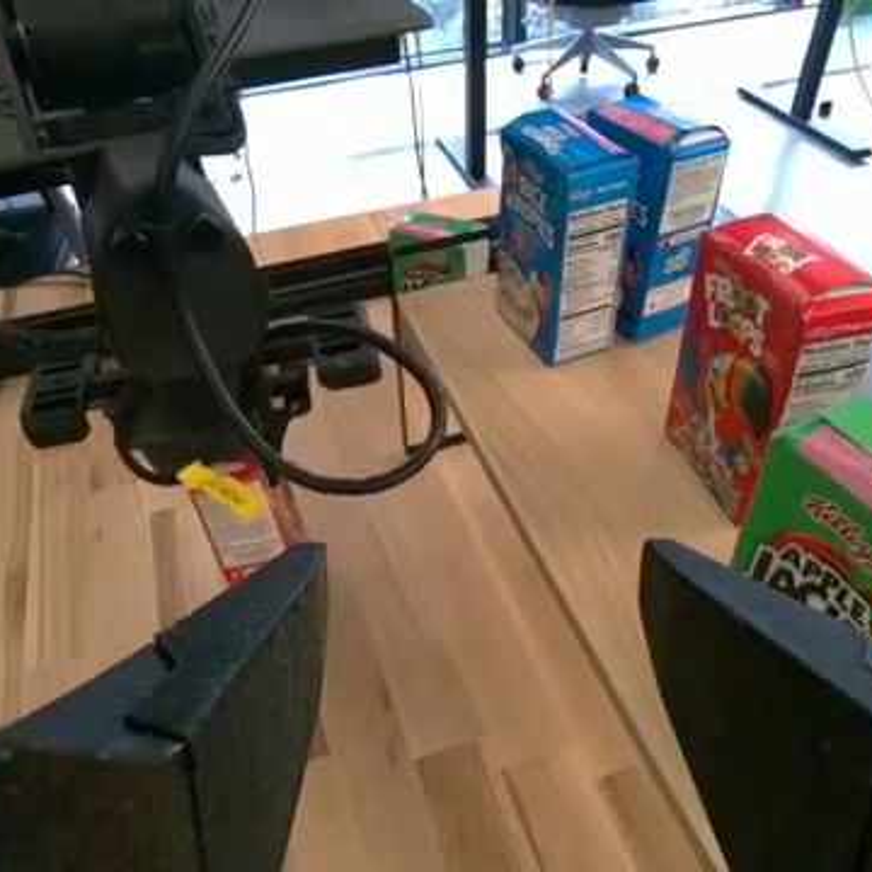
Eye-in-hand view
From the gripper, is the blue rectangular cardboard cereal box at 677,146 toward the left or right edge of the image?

Right

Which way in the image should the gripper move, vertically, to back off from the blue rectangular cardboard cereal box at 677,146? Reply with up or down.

Down

